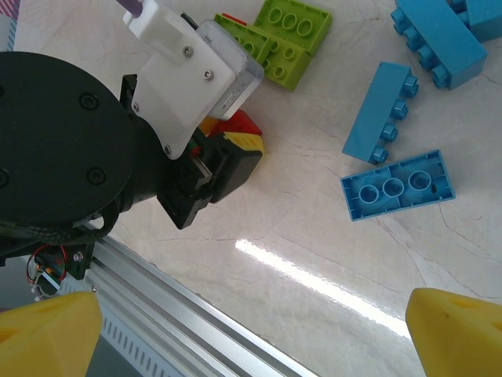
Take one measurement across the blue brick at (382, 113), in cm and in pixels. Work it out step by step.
Real size ~ 6.3 cm
Opposite edges: (362, 159), (403, 66)
Apparent size = sqrt((403 - 362)**2 + (159 - 66)**2) = 102 px
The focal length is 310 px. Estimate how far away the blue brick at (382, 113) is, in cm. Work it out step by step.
Depth = focal length * real size / apparent size = 310 * 6.3 / 102 = 19.1 cm
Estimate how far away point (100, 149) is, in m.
0.106
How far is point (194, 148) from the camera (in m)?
0.201
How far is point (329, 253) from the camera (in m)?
0.246
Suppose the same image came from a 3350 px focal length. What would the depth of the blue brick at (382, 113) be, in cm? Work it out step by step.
Depth = focal length * real size / apparent size = 3350 * 6.3 / 102 = 206.9 cm
